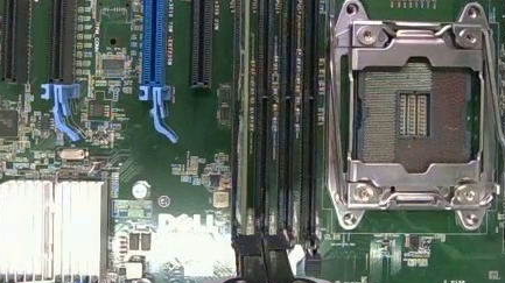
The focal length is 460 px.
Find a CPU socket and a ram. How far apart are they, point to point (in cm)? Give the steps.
CPU socket: pixel (415, 111), depth ≈ 20.6 cm
Ram: pixel (240, 73), depth ≈ 20.2 cm
Offset in the image plane ≈ 8.0 cm
Depth offset = 20.6 - 20.2 = 0.4 cm
Distance = sqrt(offset in the image plane^2 + depth offset^2) = sqrt(8.0^2 + 0.4^2) = 8.0 cm
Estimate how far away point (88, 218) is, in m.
0.195
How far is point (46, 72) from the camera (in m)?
0.203
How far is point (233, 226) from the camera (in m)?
0.203
